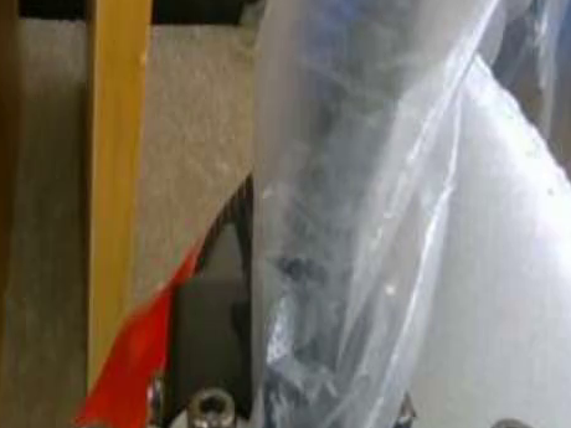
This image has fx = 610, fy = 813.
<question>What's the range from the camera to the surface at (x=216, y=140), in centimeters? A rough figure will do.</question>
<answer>roughly 77 cm</answer>
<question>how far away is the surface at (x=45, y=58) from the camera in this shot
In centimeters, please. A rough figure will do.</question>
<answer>roughly 76 cm</answer>
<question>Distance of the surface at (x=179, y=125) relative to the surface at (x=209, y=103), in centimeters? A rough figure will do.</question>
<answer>roughly 6 cm</answer>
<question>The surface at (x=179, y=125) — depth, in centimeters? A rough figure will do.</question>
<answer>roughly 77 cm</answer>
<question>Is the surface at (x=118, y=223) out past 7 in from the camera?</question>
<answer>yep</answer>
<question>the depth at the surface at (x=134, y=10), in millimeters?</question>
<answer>roughly 268 mm</answer>
